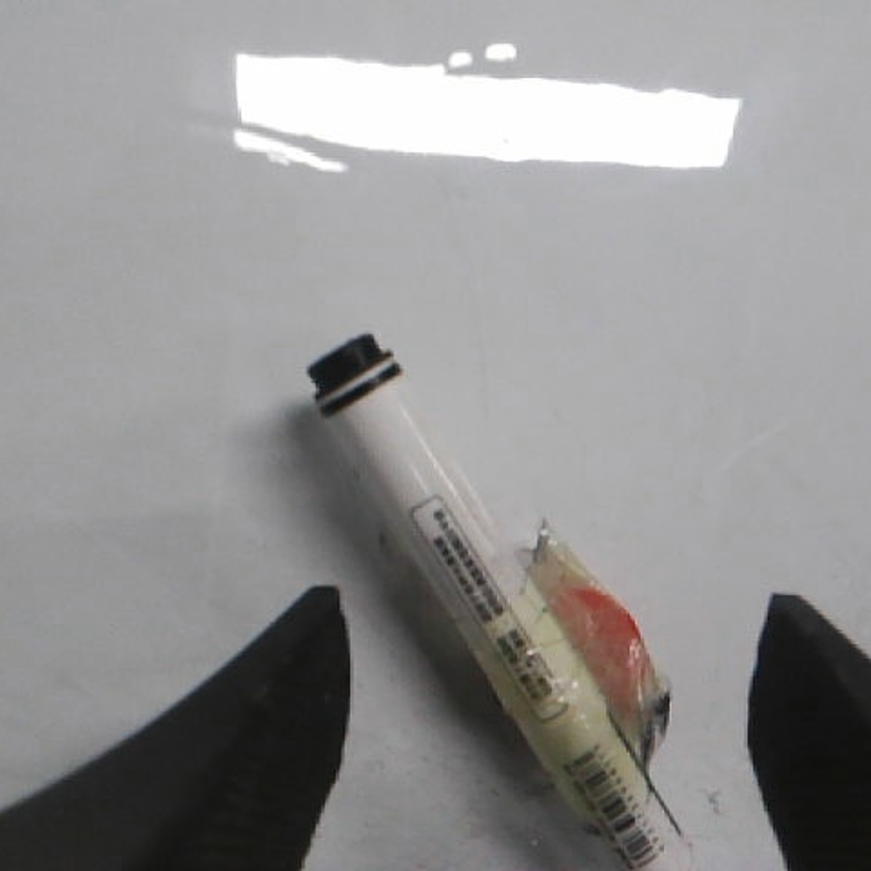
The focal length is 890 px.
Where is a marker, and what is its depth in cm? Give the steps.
Location: (434, 516)
Edge pixels: (465, 638), (539, 591)
Span in pixels = √((539 - 465)² + (638 - 591)²) = 88 px
True span ≈ 1.5 cm
Depth = focal length · true span / span in pixels = 890 · 1.5 / 88 = 15.2 cm
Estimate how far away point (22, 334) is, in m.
0.151
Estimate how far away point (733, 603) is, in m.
0.193
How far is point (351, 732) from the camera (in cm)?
16.6
